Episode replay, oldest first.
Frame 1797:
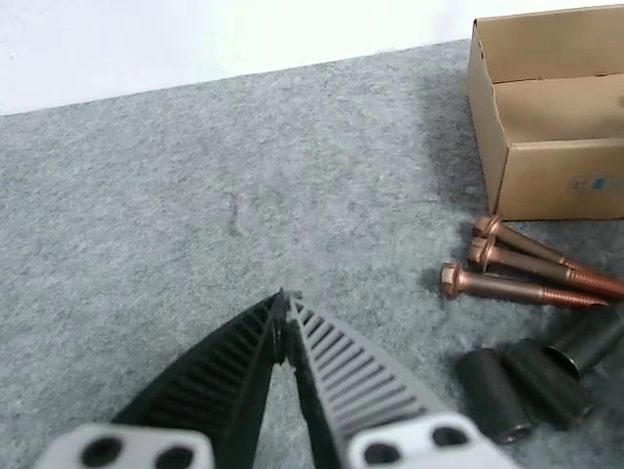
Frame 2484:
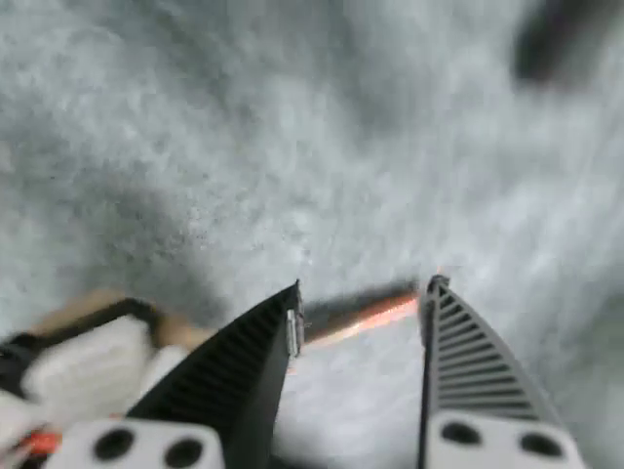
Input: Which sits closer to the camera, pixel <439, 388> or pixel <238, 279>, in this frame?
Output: Pixel <439, 388>.
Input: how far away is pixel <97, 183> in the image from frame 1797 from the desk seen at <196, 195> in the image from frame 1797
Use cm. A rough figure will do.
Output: Around 9 cm.
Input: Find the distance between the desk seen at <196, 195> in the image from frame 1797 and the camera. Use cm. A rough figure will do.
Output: Around 32 cm.
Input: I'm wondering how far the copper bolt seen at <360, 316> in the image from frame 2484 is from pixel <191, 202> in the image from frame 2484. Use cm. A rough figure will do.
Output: Around 8 cm.
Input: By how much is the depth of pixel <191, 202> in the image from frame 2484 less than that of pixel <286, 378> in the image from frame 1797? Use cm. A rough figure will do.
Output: 4 cm.
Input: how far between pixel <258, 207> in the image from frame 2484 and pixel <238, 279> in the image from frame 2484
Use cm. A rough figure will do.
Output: Around 3 cm.
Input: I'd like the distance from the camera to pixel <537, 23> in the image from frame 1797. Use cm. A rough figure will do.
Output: Around 30 cm.
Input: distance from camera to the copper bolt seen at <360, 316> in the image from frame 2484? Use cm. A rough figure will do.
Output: Around 18 cm.
